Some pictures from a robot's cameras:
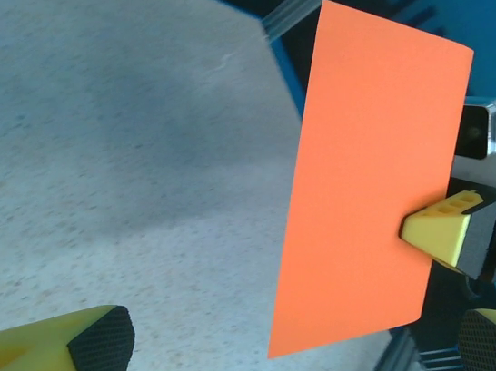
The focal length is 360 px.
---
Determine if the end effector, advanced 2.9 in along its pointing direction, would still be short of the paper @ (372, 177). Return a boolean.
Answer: true
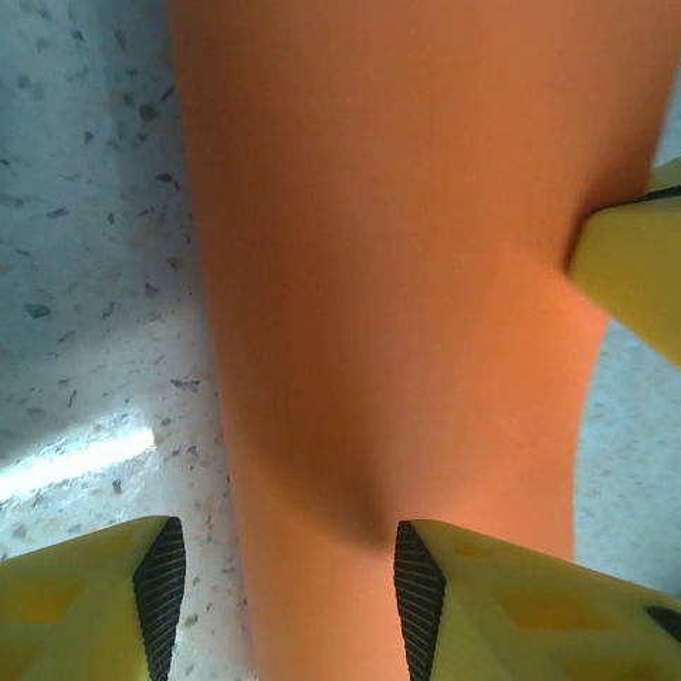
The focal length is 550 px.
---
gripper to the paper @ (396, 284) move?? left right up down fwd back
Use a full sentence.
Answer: The move that takes the tool tip to the paper @ (396, 284), in its own frame, is 0.6 in to the right, 1.6 in up and 0.5 in forward.
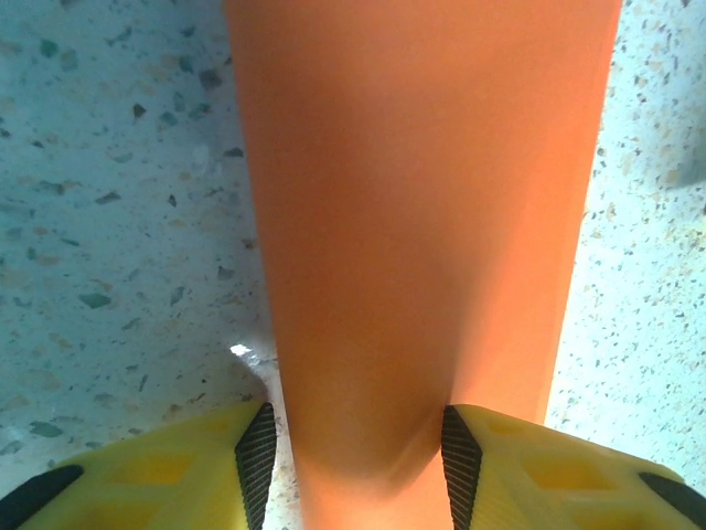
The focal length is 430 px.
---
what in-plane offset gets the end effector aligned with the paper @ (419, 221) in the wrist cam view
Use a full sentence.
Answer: Pointing the fingers straight at the paper @ (419, 221) calls for a shift of 0.5 in to the right and 1.6 in up.
